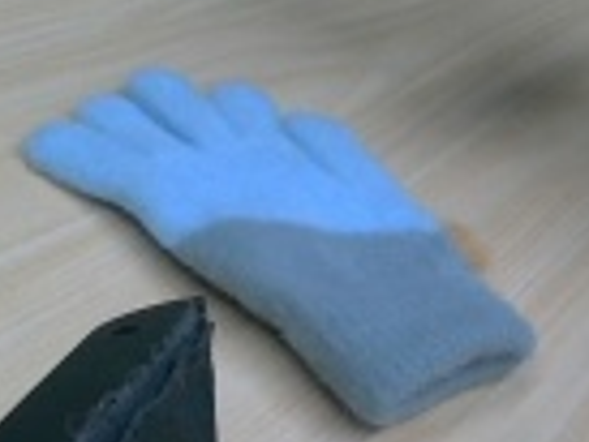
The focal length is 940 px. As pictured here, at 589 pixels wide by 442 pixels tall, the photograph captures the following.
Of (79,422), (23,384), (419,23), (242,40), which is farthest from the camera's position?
(419,23)

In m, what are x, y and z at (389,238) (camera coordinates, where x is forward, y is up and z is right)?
(0.240, -0.004, 0.025)

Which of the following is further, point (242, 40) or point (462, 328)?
point (242, 40)

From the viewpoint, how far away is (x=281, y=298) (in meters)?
0.209

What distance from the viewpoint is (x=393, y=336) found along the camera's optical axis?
0.669 feet

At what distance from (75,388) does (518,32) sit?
0.345 metres

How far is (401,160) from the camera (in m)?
0.293

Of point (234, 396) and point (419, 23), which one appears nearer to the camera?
point (234, 396)

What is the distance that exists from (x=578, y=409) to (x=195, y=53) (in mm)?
169

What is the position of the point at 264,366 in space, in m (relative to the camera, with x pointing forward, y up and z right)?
(0.213, -0.033, -0.006)

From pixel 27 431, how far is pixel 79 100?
0.213m

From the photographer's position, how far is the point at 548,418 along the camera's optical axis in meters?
0.218

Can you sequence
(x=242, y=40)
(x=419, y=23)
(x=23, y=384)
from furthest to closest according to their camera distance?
1. (x=419, y=23)
2. (x=242, y=40)
3. (x=23, y=384)

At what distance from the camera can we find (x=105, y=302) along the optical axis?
21.9 cm

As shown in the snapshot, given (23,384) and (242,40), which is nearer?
(23,384)

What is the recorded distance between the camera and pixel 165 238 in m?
0.229

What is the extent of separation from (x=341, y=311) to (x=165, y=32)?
14.9 cm

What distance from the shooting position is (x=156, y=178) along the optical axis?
9.51 inches

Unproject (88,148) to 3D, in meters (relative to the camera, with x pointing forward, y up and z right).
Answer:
(0.252, 0.018, -0.051)

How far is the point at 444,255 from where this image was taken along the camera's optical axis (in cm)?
23.9

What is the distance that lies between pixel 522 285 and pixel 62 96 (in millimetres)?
139

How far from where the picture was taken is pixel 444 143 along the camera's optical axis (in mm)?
309

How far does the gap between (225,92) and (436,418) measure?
0.125m
